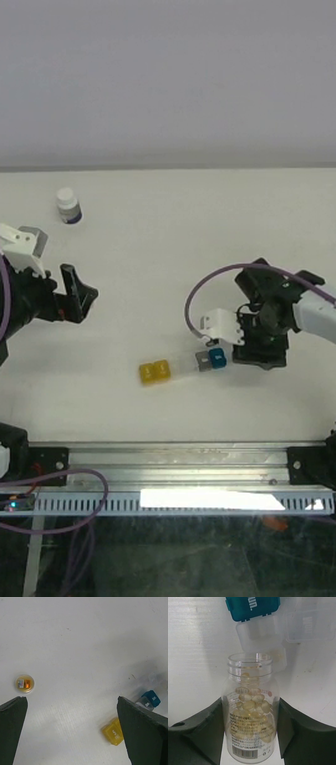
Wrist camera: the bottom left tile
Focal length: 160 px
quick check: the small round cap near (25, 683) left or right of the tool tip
left
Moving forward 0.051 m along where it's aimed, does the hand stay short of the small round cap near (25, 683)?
yes
